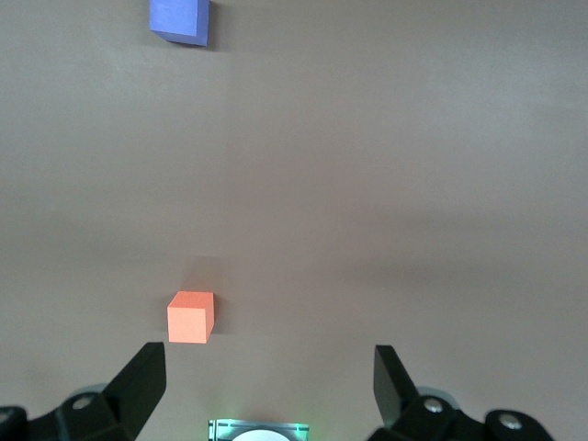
From this vantage point, how far off is the blue block near (178, 20)? -> Around 44.7 cm
From this vantage point, how far off is the orange block near (190, 310)? -> Around 55.6 cm
Can you see if the orange block near (190, 310) is left of the fingertips? -> Yes
left or right to line up w/ the blue block near (178, 20)? -> Left
Does the robot need to move its hand up or down, as its camera sees things, to point at the blue block near (178, 20)? -> Up
